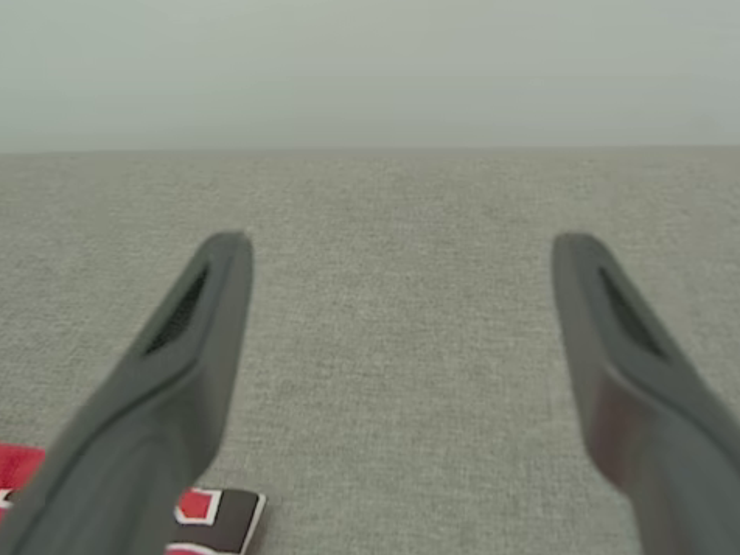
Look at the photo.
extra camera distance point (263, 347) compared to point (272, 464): 5 cm.
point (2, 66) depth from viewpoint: 70 cm.
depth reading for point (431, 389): 31 cm.
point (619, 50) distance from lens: 60 cm.
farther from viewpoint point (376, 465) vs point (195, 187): Point (195, 187).
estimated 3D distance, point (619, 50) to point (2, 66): 56 cm.
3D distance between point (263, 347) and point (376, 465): 8 cm.
